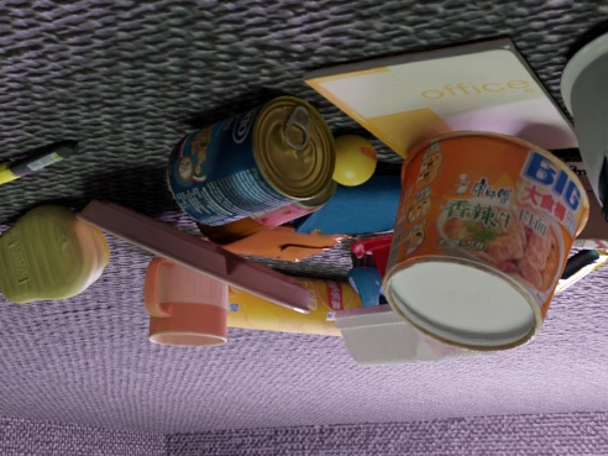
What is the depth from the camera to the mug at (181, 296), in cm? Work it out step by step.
Opposite edges: (162, 257), (163, 345)
True span parallel to the image plane ≈ 9.2 cm
Span in pixels = √((163 − 162)² + (345 − 257)²) = 88 px
Focal length ≈ 1130 px
Depth = focal length × true span / span in pixels = 1130 × 9.2 / 88 = 118.1 cm
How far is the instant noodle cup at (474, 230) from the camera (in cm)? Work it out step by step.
Opposite edges: (485, 133), (485, 351)
True span parallel to the image plane ≈ 16.5 cm
Span in pixels = 351 − 133 = 218 px
Depth = focal length × true span / span in pixels = 1130 × 16.5 / 218 = 85.5 cm
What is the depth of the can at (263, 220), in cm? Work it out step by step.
Opposite edges: (200, 231), (337, 187)
True span parallel to the image plane ≈ 12.0 cm
Span in pixels = √((337 − 200)² + (231 − 187)²) = 144 px
Depth = focal length × true span / span in pixels = 1130 × 12.0 / 144 = 94.2 cm
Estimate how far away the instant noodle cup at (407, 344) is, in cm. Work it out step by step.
Opposite edges: (357, 363), (472, 351)
True span parallel to the image plane ≈ 11.2 cm
Span in pixels = √((472 − 357)² + (363 − 351)²) = 116 px
Depth = focal length × true span / span in pixels = 1130 × 11.2 / 116 = 109.1 cm
